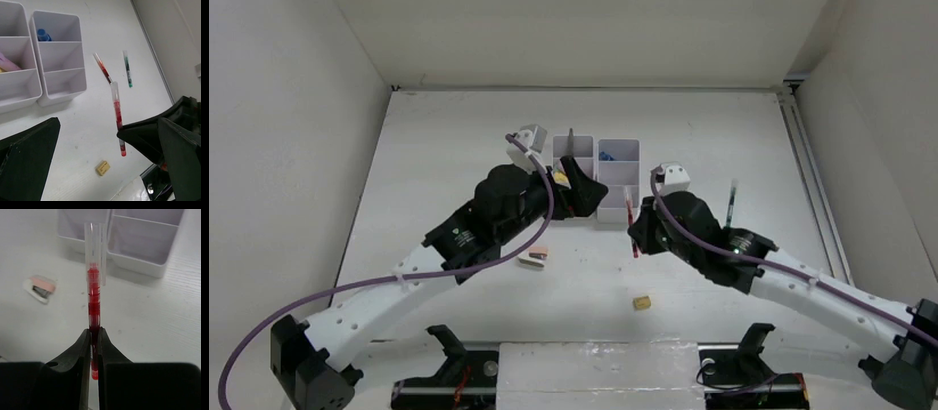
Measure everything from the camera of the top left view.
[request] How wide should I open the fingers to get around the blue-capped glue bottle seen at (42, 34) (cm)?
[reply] 2.0 centimetres
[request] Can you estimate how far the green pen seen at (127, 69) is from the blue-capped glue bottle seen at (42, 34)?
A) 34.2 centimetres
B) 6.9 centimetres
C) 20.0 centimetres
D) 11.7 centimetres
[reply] A) 34.2 centimetres
